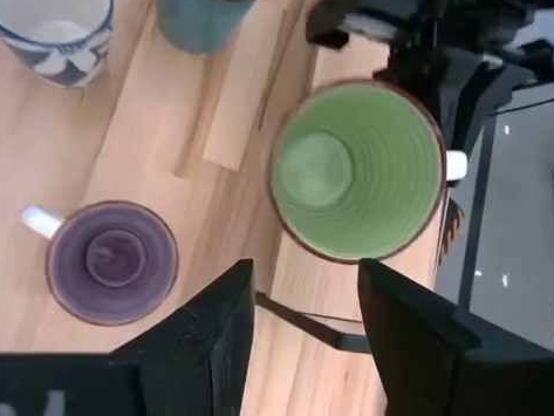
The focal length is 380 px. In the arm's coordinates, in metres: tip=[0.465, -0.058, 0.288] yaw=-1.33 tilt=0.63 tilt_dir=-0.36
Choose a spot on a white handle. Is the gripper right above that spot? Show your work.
White handle: pixel (45, 222)
Going straight down, the gripper lands at: (174, 266)
Error right in the picture ≈ -0.102 m
Error up in the picture ≈ 0.030 m
Picture right, in the arm's axes = (cos(yaw), sin(yaw)) = (cos(-1.33), sin(-1.33)) = (0.238, -0.971)
Picture up, in the arm's axes = (-sin(yaw), cos(yaw)) = (0.971, 0.238)
Move = error right * picture right + error up * picture up = -0.102 * (0.238, -0.971) + 0.030 * (0.971, 0.238) = (0.005, 0.106) m
New position = tip + move = (0.465, -0.058) + (0.005, 0.106) = (0.470, 0.048) m
Length of the move = sqrt(0.005^2 + 0.106^2) = 0.106 m
Lined up (within 0.02 m)? 0.106 >= 0.02, so no
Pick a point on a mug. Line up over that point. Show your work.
Mug: pixel (111, 257)
Going straight down, the gripper lands at: (174, 266)
Error right in the picture ≈ -0.059 m
Error up in the picture ≈ 0.008 m
Picture right, in the arm's axes = (cos(yaw), sin(yaw)) = (cos(-1.33), sin(-1.33)) = (0.238, -0.971)
Picture up, in the arm's axes = (-sin(yaw), cos(yaw)) = (0.971, 0.238)
Move = error right * picture right + error up * picture up = -0.059 * (0.238, -0.971) + 0.008 * (0.971, 0.238) = (-0.006, 0.059) m
New position = tip + move = (0.465, -0.058) + (-0.006, 0.059) = (0.459, 0.001) m
Length of the move = sqrt((-0.006)^2 + 0.059^2) = 0.059 m
Lined up already (within 0.02 m)? 0.059 >= 0.02, so no
